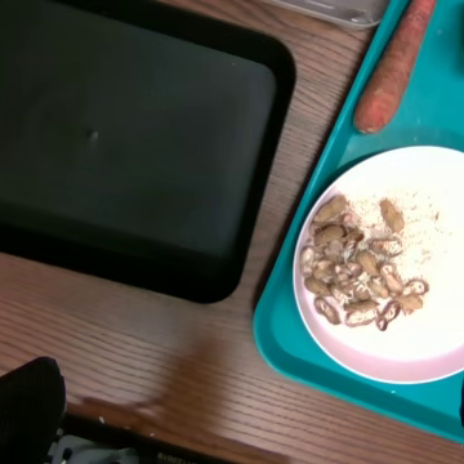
If a hook dragged the black tray at x=70, y=120 horizontally until it reached the nearer side edge of the picture, would it move right or left?
left
Moving the black tray at x=70, y=120 the greatest distance sideways to touch a side border, which border, left or right, would it touch?
right
